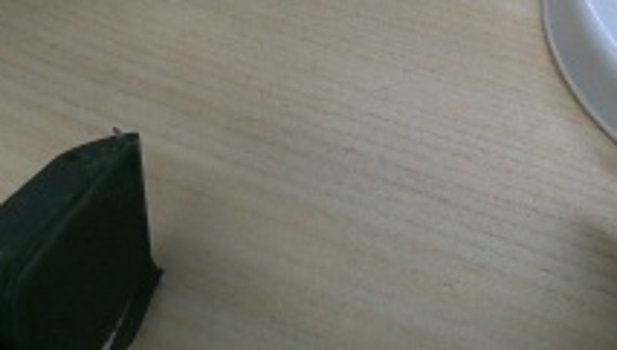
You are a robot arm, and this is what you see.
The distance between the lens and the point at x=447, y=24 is 12.4 centimeters.
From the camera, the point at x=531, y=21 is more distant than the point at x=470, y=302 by 2.2 centimeters.
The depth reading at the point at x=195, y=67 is 12.2 centimeters.
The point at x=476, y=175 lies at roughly 11.0 centimeters from the camera.
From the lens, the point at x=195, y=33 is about 12.6 centimeters away.
